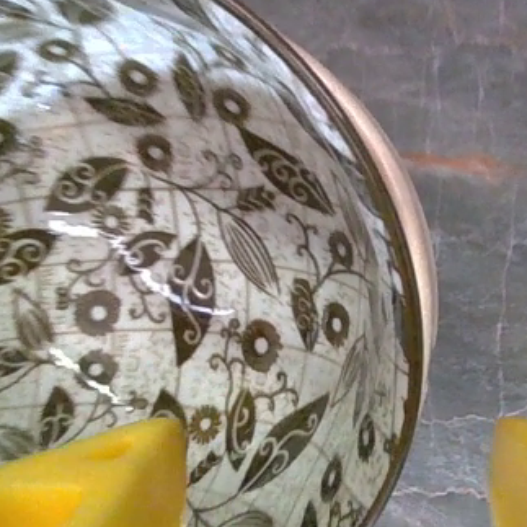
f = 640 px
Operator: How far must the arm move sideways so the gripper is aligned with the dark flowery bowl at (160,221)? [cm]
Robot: 4cm left
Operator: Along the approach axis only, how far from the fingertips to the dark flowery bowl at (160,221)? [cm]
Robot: 6cm
